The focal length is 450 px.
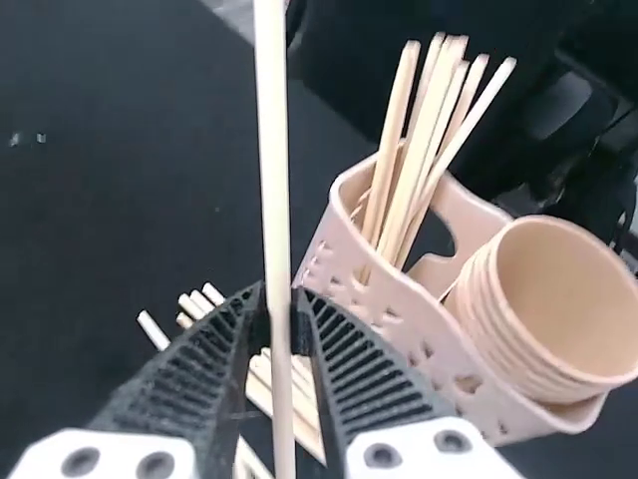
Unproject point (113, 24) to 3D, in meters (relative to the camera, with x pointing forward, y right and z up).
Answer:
(0.453, -0.200, 0.207)

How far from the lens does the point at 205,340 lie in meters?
0.104

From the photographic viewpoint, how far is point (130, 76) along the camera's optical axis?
42.1 centimetres

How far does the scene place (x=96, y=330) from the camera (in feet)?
0.966

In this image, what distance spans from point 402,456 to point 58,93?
42.4 cm

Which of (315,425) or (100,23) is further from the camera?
(100,23)

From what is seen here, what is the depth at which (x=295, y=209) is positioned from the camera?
15.28 inches

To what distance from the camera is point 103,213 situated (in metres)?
0.341

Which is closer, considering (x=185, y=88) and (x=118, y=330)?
(x=118, y=330)

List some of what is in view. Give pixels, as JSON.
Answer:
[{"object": "pink basket", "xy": [390, 300]}]

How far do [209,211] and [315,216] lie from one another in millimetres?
89

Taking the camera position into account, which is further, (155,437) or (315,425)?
(315,425)

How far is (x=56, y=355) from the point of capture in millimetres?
280

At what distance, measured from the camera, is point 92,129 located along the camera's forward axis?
379 mm

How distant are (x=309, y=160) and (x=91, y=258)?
202 millimetres

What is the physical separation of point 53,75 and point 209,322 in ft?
1.273

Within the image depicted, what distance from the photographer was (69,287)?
0.999 feet

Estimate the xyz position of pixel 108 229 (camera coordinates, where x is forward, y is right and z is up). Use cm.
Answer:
(33.5, -15.2, 0.3)
